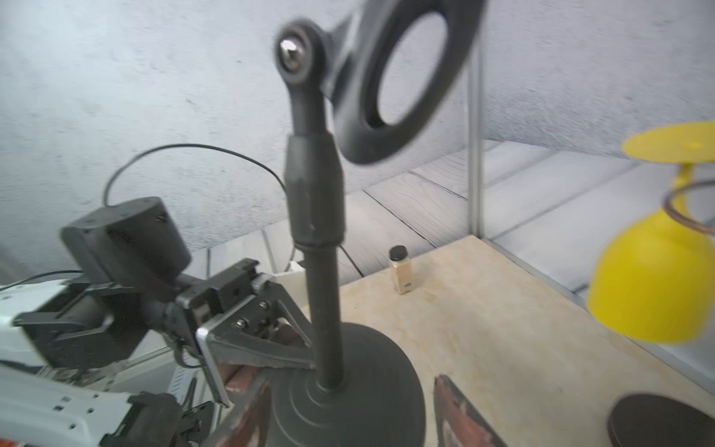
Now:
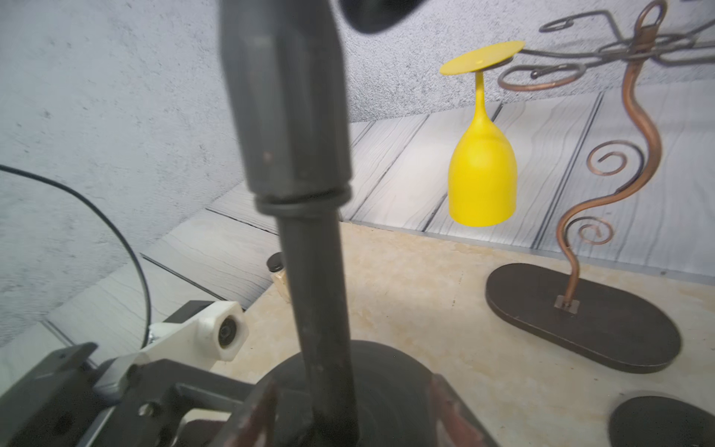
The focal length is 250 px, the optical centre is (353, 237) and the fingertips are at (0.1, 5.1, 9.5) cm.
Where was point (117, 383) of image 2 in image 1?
[259, 285]
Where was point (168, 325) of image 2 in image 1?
[297, 266]
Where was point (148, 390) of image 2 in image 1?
[268, 296]
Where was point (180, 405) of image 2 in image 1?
[277, 311]
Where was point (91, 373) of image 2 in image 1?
[253, 275]
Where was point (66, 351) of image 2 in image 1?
[248, 260]
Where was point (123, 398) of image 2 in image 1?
[259, 294]
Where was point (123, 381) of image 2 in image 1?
[261, 286]
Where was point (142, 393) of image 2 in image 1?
[266, 296]
